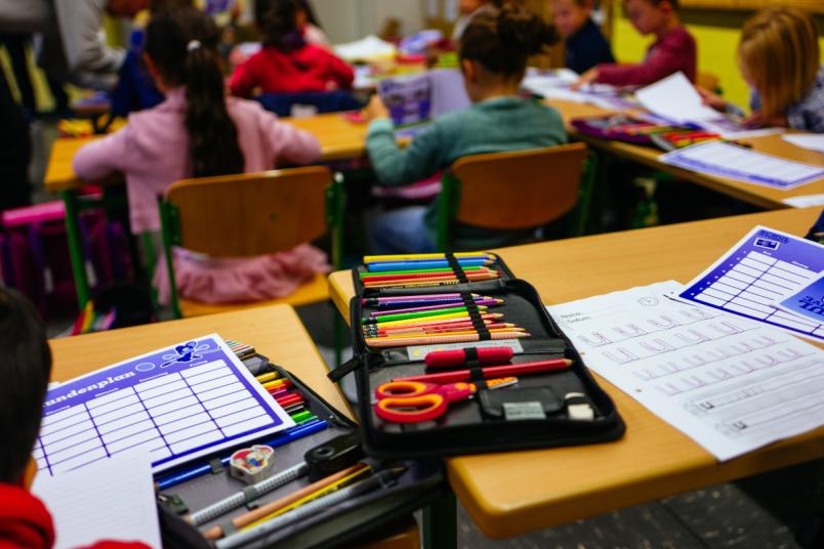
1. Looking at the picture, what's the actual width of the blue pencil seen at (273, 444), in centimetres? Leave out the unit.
0.8
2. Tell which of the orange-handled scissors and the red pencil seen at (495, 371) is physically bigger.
red pencil
